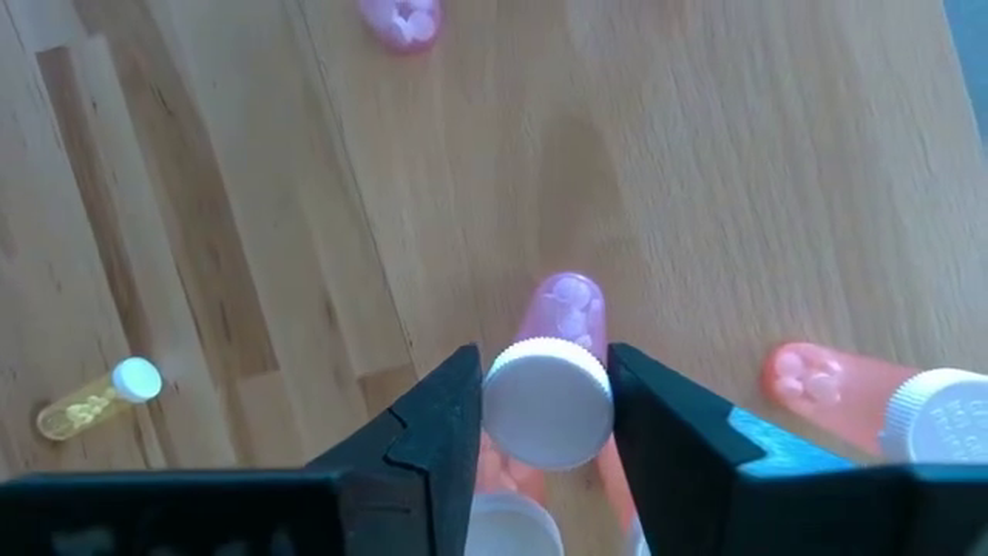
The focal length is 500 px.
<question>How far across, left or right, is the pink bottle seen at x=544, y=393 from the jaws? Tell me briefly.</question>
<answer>0.3 cm left, roughly.</answer>
